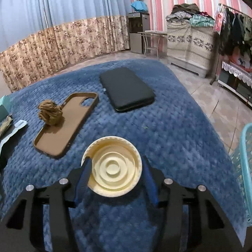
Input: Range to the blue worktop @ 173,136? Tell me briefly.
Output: Looking through the camera, the blue worktop @ 173,136 is about 16.2 cm away.
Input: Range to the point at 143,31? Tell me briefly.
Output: Looking through the camera, the point at 143,31 is about 189.3 cm away.
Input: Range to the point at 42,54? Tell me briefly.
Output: Looking through the camera, the point at 42,54 is about 143.9 cm away.
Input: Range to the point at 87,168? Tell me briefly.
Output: Looking through the camera, the point at 87,168 is about 9.3 cm away.
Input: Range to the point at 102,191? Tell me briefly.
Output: Looking through the camera, the point at 102,191 is about 9.6 cm away.
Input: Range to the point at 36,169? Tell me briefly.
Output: Looking through the camera, the point at 36,169 is about 13.0 cm away.
